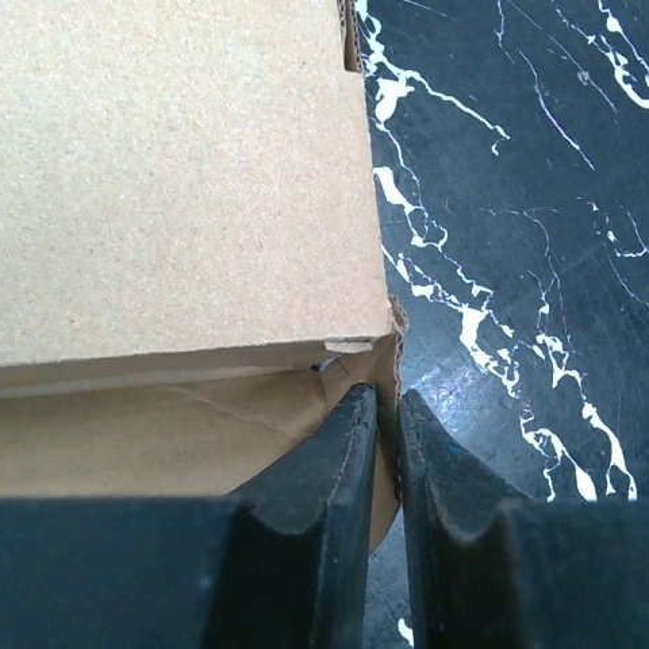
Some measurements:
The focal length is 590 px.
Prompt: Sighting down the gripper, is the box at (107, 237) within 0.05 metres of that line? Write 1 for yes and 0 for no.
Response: 0

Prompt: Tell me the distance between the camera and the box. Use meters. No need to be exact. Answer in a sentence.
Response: The box sits about 0.12 metres away.

